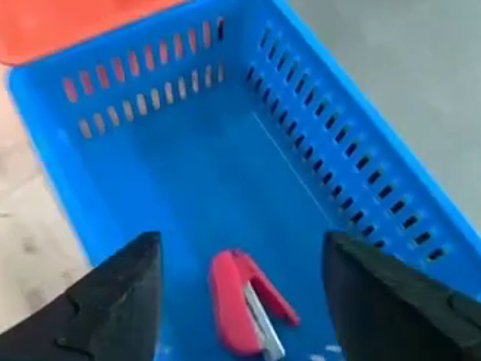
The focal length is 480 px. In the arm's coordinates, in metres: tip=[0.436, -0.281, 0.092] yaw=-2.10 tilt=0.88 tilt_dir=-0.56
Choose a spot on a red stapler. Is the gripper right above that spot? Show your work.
Red stapler: pixel (242, 303)
Going straight down, the gripper lands at: (227, 321)
Error right in the image ≈ 0.006 m
Error up in the image ≈ 0.006 m
Image right, in the arm's axes = (cos(yaw), sin(yaw)) = (cos(-2.10), sin(-2.10)) = (-0.505, -0.863)
Image up, in the arm's axes = (-sin(yaw), cos(yaw)) = (0.863, -0.505)
Move = error right × image right + error up × image up = 0.006 × (-0.505, -0.863) + 0.006 × (0.863, -0.505) = (0.002, -0.008) m
New position = tip + move = (0.436, -0.281) + (0.002, -0.008) = (0.438, -0.289) m
Length of the move = √(0.002² + (-0.008)²) = 0.008 m
Lined up (within 0.02 m)? 0.008 < 0.02, so yes
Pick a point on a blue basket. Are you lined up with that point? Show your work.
Blue basket: pixel (370, 210)
Going straight down, the gripper lands at: (227, 321)
Error right in the image ≈ 0.058 m
Error up in the image ≈ 0.042 m
Image right, in the arm's axes = (cos(yaw), sin(yaw)) = (cos(-2.10), sin(-2.10)) = (-0.505, -0.863)
Image up, in the arm's axes = (-sin(yaw), cos(yaw)) = (0.863, -0.505)
Move = error right × image right + error up × image up = 0.058 × (-0.505, -0.863) + 0.042 × (0.863, -0.505) = (0.007, -0.071) m
New position = tip + move = (0.436, -0.281) + (0.007, -0.071) = (0.443, -0.352) m
Length of the move = √(0.007² + (-0.071)²) = 0.071 m
Lined up (within 0.02 m)? 0.071 ≥ 0.02, so no
